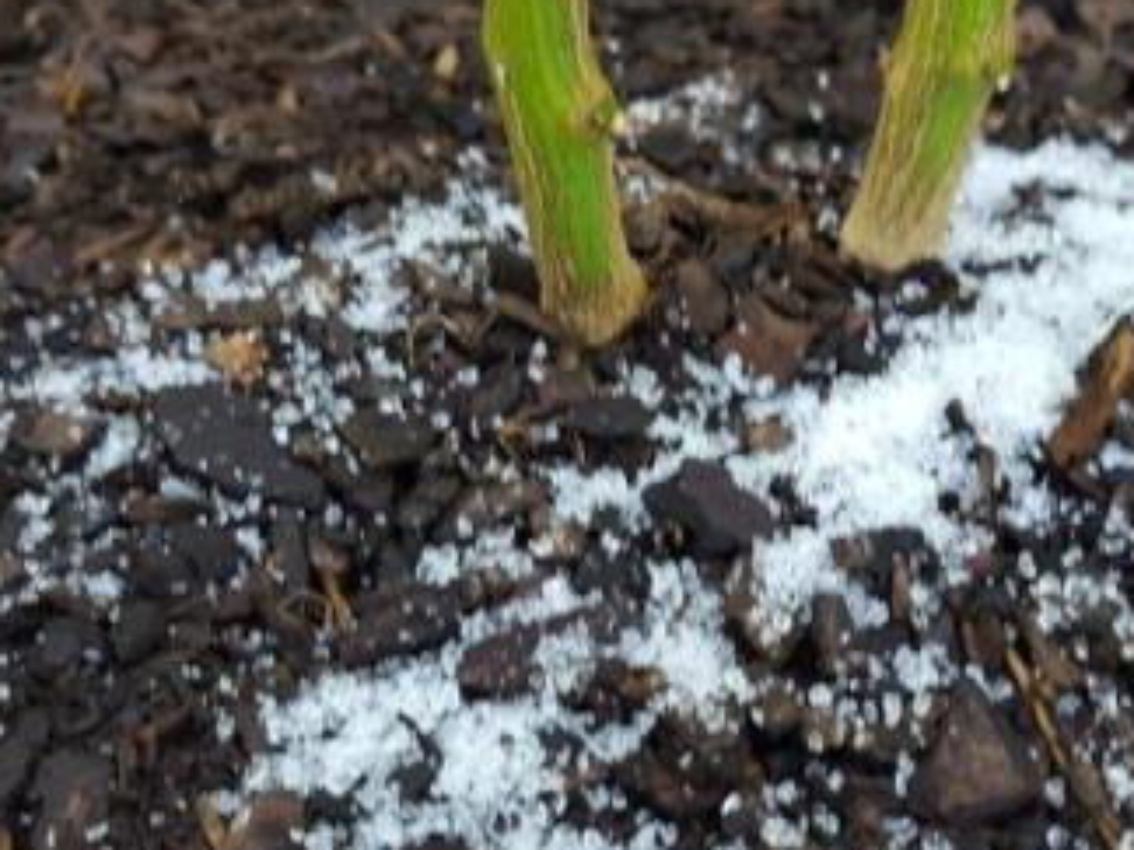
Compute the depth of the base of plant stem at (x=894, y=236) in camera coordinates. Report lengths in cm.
59.8
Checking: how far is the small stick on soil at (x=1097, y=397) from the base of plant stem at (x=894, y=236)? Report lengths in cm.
5.1
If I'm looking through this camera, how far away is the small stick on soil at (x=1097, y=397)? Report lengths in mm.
573
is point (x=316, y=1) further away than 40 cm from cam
Yep
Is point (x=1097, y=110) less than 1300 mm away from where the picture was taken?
Yep
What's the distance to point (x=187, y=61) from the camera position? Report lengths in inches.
25.5
